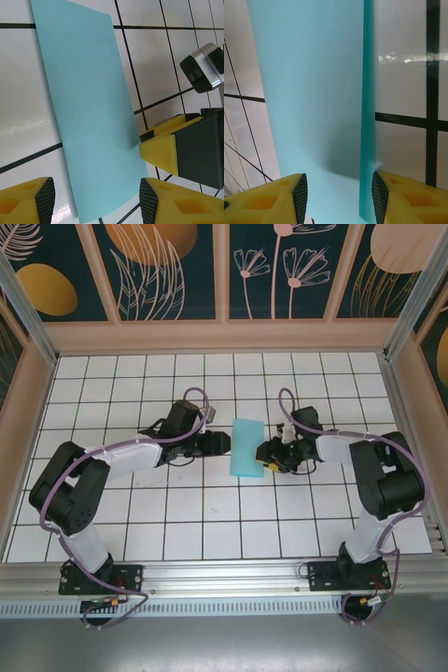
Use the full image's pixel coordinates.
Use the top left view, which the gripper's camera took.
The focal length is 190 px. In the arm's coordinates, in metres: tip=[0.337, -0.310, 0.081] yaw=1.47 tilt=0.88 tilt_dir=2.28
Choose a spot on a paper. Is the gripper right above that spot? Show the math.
Paper: at (90, 111)
Going straight down, the gripper lands at: (38, 170)
Offset right in the image ≈ 0.049 m
Offset up in the image ≈ 0.051 m
Image right, in the arm's axes = (cos(yaw), sin(yaw)) = (cos(1.47), sin(1.47)) = (0.101, 0.995)
Image up, in the arm's axes = (-sin(yaw), cos(yaw)) = (-0.995, 0.101)
Move = offset right × image right + offset up × image up = 0.049 × (0.101, 0.995) + 0.051 × (-0.995, 0.101) = (-0.046, 0.054) m
New position = tip + move = (0.337, -0.310) + (-0.046, 0.054) = (0.291, -0.256) m
Distance to move = √((-0.046)² + 0.054²) = 0.071 m
Lined up (within 0.02 m)? 0.071 ≥ 0.02, so no
